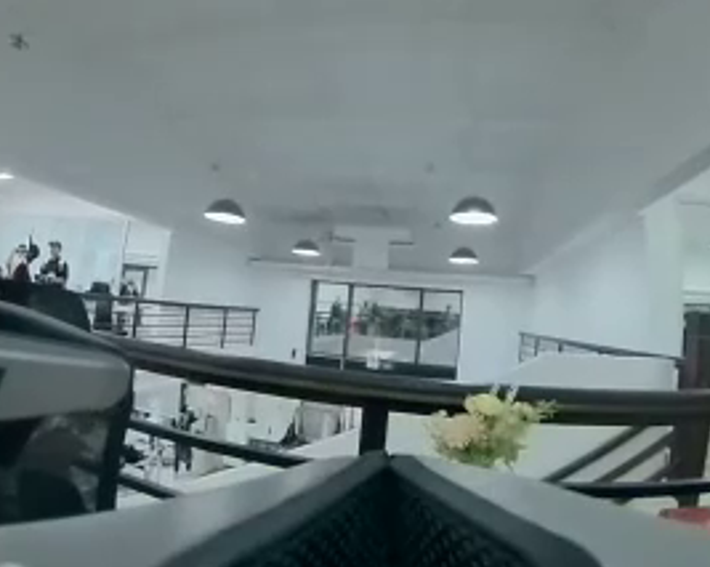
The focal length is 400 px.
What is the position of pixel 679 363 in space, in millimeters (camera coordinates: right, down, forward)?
(1979, 518, 2015)

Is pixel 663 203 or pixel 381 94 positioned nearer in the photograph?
pixel 663 203

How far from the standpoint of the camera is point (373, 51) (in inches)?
126.19

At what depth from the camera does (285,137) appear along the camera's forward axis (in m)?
4.535

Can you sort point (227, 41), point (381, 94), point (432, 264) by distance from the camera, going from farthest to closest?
point (432, 264) > point (381, 94) > point (227, 41)

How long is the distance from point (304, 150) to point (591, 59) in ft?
10.921

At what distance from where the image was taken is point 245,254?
676.9 cm

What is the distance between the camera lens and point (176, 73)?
139.94 inches

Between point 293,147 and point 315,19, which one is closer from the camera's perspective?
point 315,19

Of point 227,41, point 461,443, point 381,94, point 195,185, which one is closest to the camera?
point 461,443

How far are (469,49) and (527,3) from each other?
0.653 meters

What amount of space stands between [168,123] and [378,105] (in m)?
2.487

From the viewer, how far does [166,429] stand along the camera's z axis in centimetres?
101.0

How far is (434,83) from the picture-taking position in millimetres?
3509

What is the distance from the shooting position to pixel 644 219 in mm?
2918

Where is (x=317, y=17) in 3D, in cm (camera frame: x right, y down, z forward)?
(-33.0, -214.3, 287.1)

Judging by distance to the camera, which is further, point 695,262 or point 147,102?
point 147,102

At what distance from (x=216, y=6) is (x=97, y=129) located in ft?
8.068

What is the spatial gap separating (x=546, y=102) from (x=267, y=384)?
156.64 inches

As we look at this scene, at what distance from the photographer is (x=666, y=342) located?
2749 millimetres

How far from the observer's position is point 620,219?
10.381 ft

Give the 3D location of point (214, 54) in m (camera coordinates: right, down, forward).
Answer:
(-1.334, -2.095, 3.317)

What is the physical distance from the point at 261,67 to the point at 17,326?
3.957m
